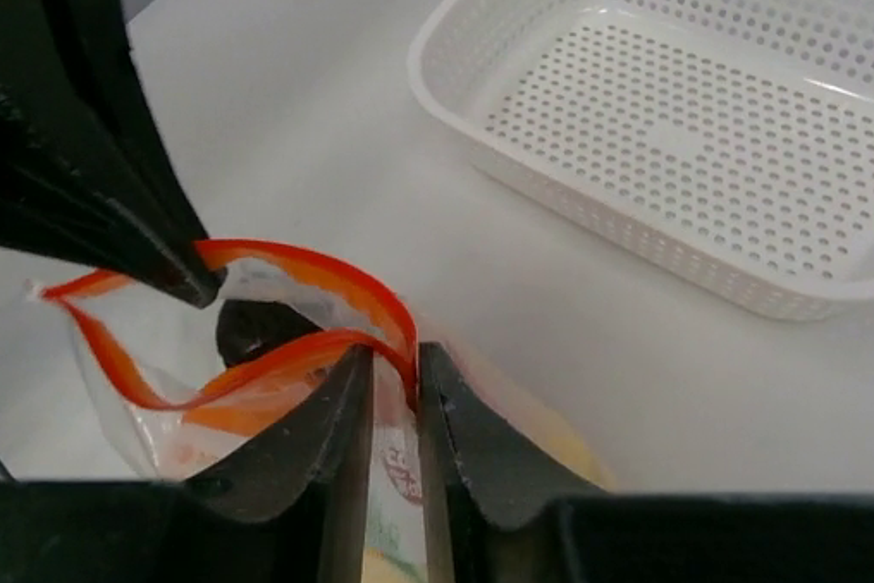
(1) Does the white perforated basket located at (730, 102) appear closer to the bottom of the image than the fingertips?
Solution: no
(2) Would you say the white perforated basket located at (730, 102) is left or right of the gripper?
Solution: right
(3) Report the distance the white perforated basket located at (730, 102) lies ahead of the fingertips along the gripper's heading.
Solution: 329 millimetres
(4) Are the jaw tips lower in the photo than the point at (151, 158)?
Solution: yes
